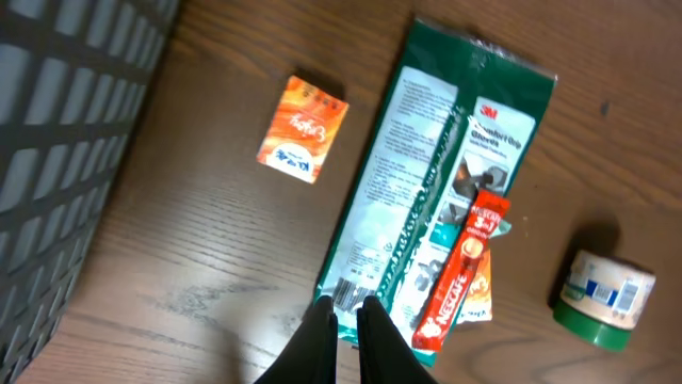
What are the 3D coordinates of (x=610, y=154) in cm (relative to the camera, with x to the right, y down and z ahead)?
(29.0, -4.2, 37.2)

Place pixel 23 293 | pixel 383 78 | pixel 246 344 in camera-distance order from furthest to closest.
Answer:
pixel 246 344, pixel 383 78, pixel 23 293

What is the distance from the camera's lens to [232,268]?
0.32 metres

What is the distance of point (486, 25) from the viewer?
32.3cm

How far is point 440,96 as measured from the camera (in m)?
0.30

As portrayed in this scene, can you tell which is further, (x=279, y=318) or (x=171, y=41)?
(x=279, y=318)

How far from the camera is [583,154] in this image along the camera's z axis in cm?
36.6

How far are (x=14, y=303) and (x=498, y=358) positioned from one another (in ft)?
1.42

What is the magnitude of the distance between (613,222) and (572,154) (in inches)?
3.97

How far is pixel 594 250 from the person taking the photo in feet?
1.28

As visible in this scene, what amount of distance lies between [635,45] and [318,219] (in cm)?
37.2

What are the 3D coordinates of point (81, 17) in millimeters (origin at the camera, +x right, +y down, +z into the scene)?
(-107, -72, 140)

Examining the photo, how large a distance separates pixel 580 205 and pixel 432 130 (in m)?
0.21

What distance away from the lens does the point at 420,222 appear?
30.9cm

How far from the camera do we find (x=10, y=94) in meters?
0.12

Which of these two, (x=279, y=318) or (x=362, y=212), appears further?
(x=279, y=318)

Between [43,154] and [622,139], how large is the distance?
490 mm

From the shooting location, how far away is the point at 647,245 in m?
0.40

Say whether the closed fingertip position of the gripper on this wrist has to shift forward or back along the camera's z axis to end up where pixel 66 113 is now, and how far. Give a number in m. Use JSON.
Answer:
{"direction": "forward", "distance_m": 0.062}

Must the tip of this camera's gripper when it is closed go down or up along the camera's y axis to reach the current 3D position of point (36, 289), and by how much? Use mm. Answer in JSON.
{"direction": "down", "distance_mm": 24}

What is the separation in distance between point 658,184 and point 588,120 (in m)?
0.12

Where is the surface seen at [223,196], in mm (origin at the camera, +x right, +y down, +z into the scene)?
(-107, 4, 309)

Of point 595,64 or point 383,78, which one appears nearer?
point 383,78

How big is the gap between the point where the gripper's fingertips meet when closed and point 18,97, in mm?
135

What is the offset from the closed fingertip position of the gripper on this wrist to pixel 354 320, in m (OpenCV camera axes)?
(0.012, 0.089, 0.236)

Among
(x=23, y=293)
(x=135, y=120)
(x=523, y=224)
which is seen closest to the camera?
(x=23, y=293)

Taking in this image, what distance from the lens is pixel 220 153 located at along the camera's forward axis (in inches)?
11.90
